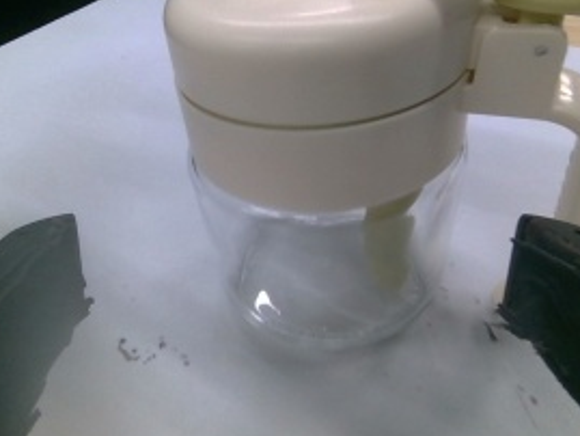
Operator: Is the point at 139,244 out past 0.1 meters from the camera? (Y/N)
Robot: Y.
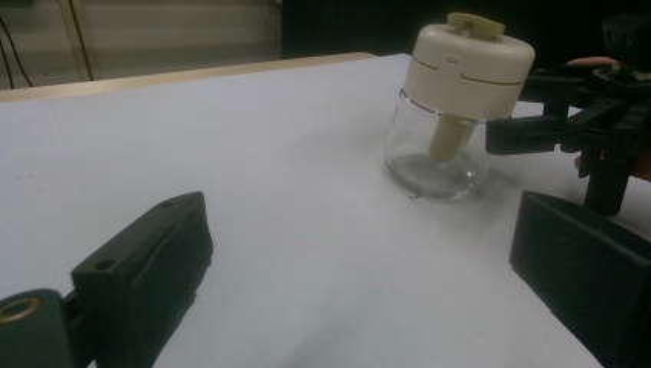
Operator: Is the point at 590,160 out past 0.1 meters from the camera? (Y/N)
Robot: Y.
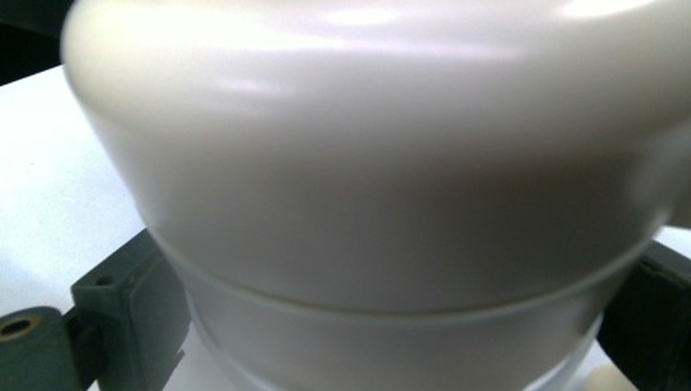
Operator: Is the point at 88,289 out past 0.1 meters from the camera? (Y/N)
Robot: N.
